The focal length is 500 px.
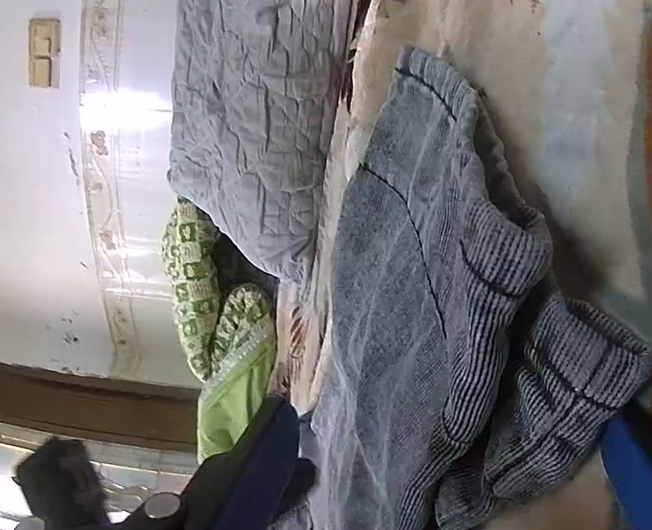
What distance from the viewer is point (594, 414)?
0.10 m

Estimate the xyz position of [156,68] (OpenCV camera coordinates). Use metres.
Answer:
(-0.404, -0.435, 1.036)

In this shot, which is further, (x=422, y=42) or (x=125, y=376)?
(x=125, y=376)

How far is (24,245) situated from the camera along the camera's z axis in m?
1.34

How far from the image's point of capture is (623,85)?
104mm

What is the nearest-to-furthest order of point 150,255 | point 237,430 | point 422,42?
1. point 422,42
2. point 237,430
3. point 150,255

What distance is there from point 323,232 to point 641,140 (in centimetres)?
57.7

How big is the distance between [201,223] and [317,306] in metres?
0.42

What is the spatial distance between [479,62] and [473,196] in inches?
3.15

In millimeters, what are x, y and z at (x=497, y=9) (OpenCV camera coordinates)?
(66, -107, 180)

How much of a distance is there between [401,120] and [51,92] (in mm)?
1166

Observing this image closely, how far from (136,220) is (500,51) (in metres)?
1.27

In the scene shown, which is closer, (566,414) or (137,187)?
(566,414)

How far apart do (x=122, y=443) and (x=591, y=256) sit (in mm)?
1604

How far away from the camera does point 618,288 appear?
105 mm

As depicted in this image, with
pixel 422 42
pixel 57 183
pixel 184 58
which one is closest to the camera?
pixel 422 42

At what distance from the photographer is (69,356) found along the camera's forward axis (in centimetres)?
160.3

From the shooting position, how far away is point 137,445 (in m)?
1.44

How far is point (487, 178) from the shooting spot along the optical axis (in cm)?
15.9

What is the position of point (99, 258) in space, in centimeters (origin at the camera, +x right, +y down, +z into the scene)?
(-67.9, -2.0, 138.0)

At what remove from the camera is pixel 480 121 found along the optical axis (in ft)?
0.57

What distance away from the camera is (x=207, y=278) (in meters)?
0.99

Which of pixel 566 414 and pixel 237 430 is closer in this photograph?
pixel 566 414
